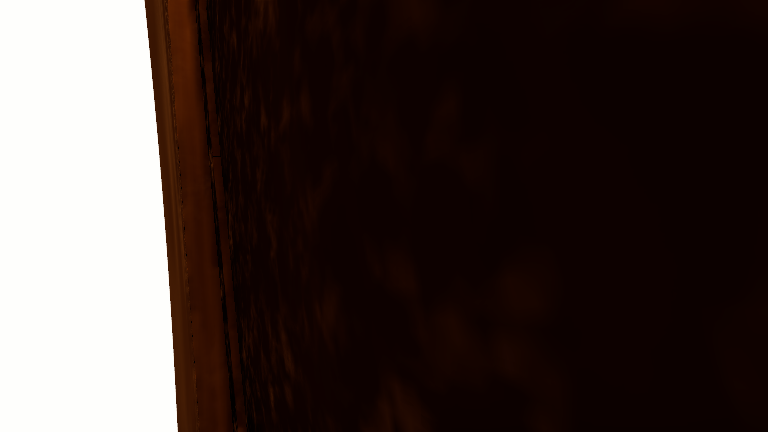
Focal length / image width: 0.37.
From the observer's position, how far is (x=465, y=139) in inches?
4.92

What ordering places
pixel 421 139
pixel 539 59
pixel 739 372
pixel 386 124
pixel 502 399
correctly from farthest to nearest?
pixel 386 124 > pixel 421 139 > pixel 502 399 > pixel 539 59 > pixel 739 372

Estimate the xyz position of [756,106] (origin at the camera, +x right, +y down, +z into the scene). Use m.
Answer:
(0.076, -0.022, 0.062)

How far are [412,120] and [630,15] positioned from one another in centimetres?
8.9

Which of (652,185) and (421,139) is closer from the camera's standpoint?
(652,185)

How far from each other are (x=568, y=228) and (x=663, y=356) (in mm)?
39

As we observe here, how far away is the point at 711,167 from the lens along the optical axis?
0.068 m

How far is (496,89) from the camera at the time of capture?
0.366 ft

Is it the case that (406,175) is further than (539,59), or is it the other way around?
(406,175)

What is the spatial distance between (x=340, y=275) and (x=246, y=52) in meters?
0.433

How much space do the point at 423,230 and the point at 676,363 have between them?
3.82 inches

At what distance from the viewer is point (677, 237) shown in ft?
0.240

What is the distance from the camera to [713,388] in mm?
70

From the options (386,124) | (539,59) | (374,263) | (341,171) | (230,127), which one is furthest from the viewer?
(230,127)

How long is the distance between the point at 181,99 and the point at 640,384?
1.273m

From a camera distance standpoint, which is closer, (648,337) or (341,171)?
(648,337)

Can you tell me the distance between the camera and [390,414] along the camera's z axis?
187 mm

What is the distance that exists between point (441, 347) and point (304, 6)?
290mm

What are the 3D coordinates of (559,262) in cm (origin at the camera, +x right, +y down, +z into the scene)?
(5.6, 1.5, 9.7)

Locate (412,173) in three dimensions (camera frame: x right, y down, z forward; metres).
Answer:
(0.015, -0.022, 0.155)

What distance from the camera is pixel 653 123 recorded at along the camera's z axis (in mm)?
75

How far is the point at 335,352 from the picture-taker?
0.833ft

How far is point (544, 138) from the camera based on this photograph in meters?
0.098
